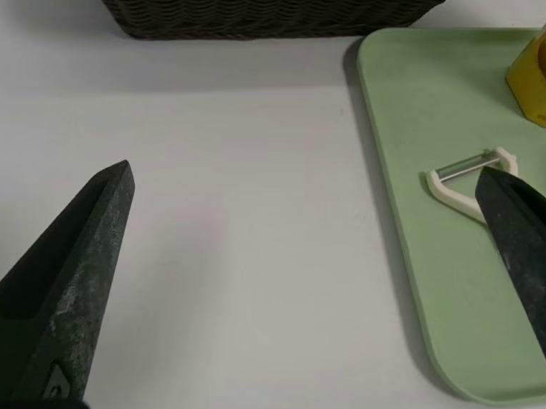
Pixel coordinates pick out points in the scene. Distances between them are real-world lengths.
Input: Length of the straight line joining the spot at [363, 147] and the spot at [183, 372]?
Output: 0.186 m
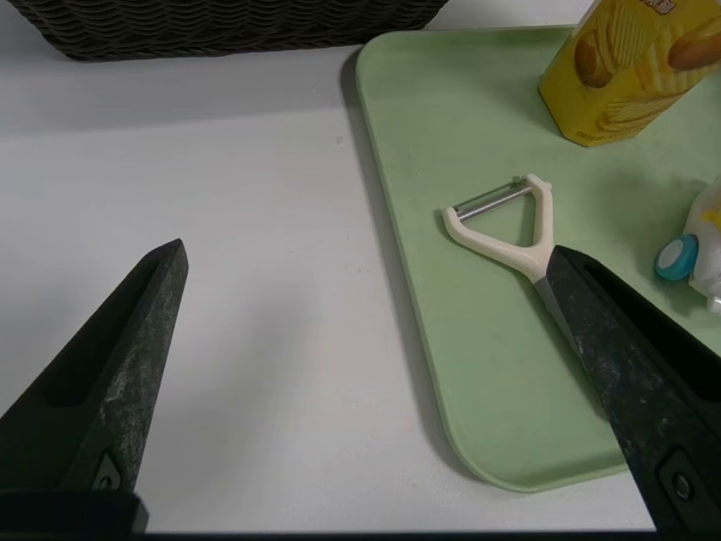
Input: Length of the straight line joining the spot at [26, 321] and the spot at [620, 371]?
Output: 0.239 m
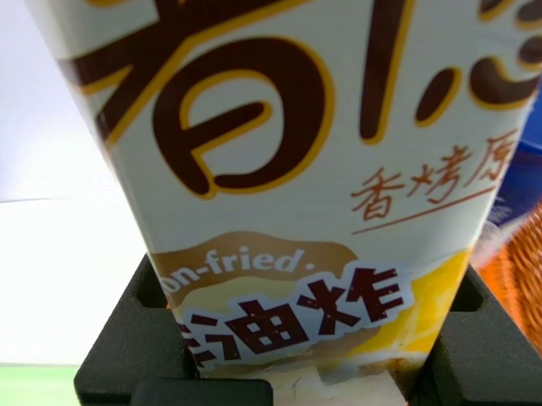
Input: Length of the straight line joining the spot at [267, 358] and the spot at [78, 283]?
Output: 0.358 m
